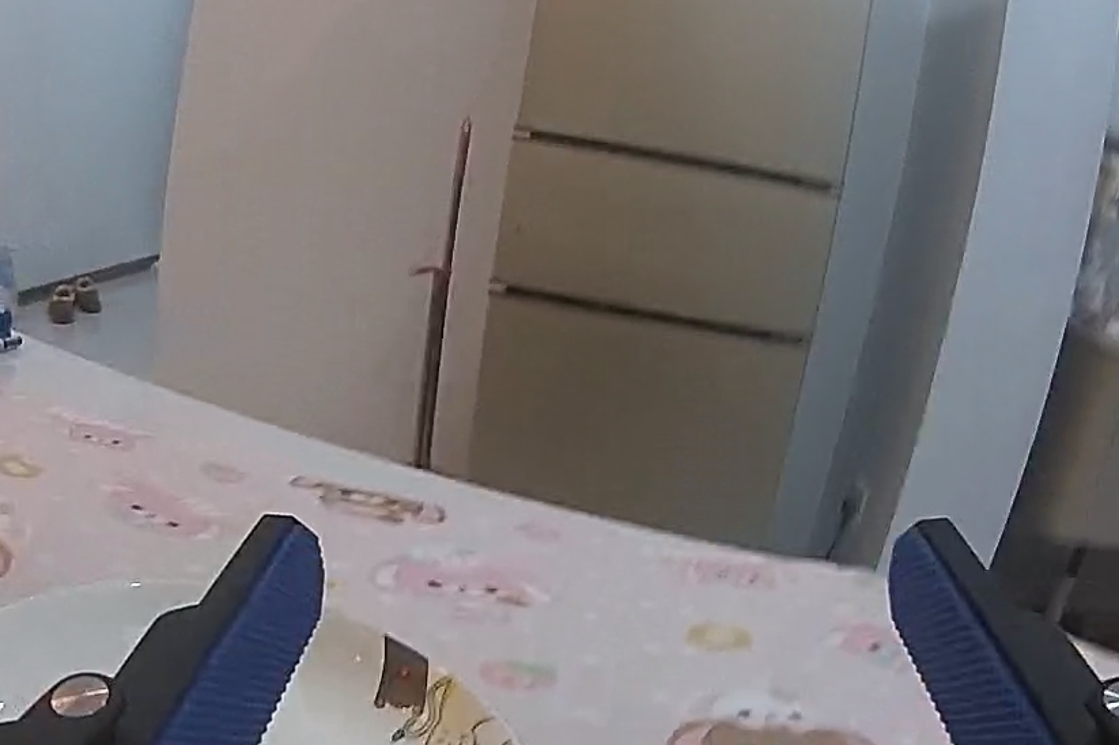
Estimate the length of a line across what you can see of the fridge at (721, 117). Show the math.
Real span ≈ 51.3 cm
Opposite edges: (523, 84), (848, 139)
Apparent span = √((848 - 523)² + (139 - 84)²) = 330 px
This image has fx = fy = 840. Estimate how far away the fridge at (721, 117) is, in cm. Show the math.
Depth = focal length · real span / apparent span = 840 · 51.3 / 330 = 130.6 cm
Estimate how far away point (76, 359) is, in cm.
58.4
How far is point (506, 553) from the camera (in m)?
0.461
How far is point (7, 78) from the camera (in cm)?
241.7
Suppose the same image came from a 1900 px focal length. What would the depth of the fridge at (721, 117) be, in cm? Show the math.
Depth = focal length · real span / apparent span = 1900 · 51.3 / 330 = 295.4 cm
